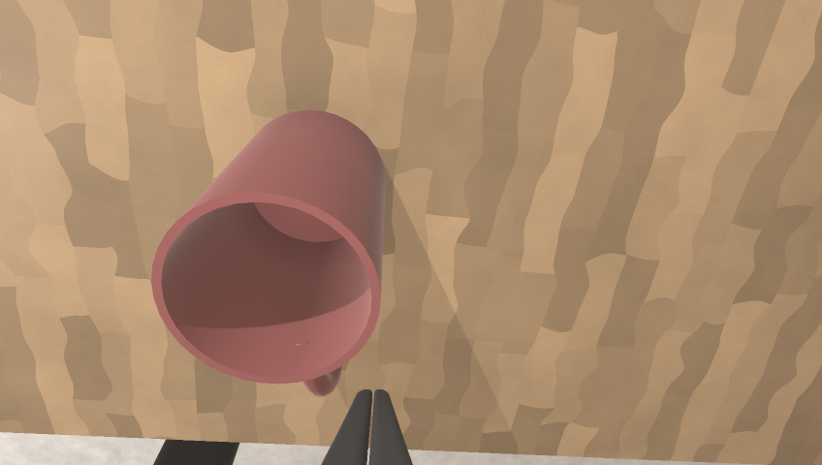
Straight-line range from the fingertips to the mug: 5 inches.
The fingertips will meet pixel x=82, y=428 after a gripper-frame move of 8 inches left, 6 inches down and 5 inches forward.
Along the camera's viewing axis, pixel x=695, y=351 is 12 inches out.
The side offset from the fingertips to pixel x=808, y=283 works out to 10 inches right.
